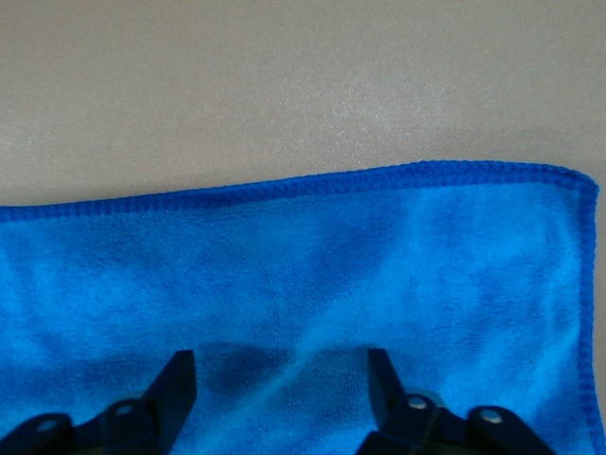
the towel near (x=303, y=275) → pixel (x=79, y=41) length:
4.9 inches
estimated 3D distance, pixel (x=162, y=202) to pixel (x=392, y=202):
3.6 inches
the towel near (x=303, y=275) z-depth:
5.9 inches
